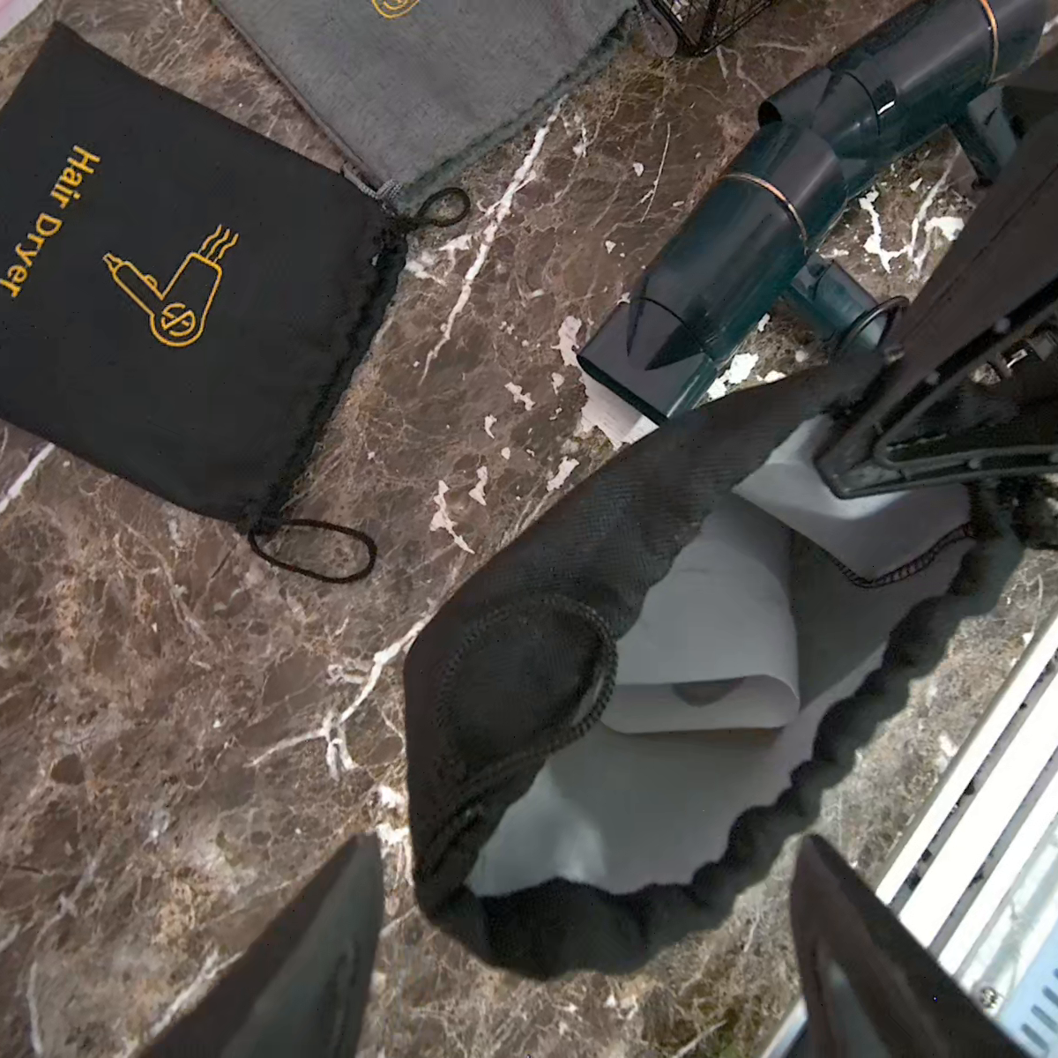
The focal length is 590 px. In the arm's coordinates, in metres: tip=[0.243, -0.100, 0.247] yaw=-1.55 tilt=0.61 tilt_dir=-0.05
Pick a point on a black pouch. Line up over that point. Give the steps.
Black pouch: pixel (146, 288)
Where the gripper would land: (561, 685)
Offset right in the picture ~ -0.238 m
Offset up in the picture ~ 0.210 m
Picture right, in the arm's axes = (cos(yaw), sin(yaw)) = (cos(-1.55), sin(-1.55)) = (0.021, -1.000)
Picture up, in the arm's axes = (-sin(yaw), cos(yaw)) = (1.000, 0.021)
Move = offset right * picture right + offset up * picture up = -0.238 * (0.021, -1.000) + 0.210 * (1.000, 0.021) = (0.205, 0.242) m
Goal = tip + move = (0.243, -0.100) + (0.205, 0.242) = (0.448, 0.142) m
Length of the move = sqrt(0.205**2 + 0.242**2) = 0.317 m
Lined up before the move (within 0.02 m)? 0.317 >= 0.02, so no
